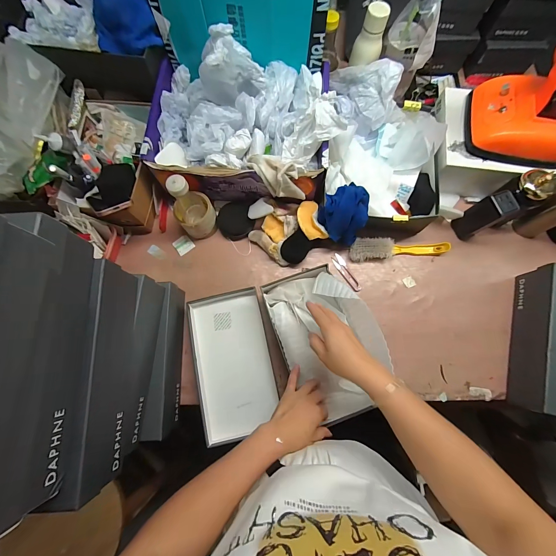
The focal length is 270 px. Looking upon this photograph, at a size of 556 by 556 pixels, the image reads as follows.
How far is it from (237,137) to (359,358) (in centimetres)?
52.3

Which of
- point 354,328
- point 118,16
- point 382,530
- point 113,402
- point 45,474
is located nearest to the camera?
point 382,530

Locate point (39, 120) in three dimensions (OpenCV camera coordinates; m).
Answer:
(-0.513, -0.340, 0.574)

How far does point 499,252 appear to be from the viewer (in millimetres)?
669

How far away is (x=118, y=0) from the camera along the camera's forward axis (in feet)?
1.855

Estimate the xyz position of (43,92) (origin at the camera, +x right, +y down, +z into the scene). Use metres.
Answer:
(-0.506, -0.401, 0.576)

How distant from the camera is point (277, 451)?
40.6 centimetres

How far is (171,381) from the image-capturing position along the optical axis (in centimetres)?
56.4

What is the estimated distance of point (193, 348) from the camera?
59.2cm

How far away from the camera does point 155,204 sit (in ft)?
2.232

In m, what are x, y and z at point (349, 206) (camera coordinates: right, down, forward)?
(0.152, -0.151, 0.569)

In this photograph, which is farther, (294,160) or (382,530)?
(294,160)

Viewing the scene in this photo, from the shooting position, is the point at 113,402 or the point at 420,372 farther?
the point at 420,372

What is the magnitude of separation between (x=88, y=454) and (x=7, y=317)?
0.673 feet

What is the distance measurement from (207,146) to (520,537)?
73.2cm

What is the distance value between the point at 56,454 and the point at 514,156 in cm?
93.2

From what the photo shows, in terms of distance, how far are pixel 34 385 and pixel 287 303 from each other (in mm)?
406

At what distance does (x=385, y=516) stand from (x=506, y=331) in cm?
55.7

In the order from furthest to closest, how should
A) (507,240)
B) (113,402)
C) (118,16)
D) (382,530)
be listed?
(507,240) → (118,16) → (113,402) → (382,530)

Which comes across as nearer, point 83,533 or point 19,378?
point 19,378

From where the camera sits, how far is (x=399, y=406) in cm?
34.9

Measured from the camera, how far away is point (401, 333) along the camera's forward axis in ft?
2.033

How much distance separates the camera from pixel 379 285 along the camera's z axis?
649 mm
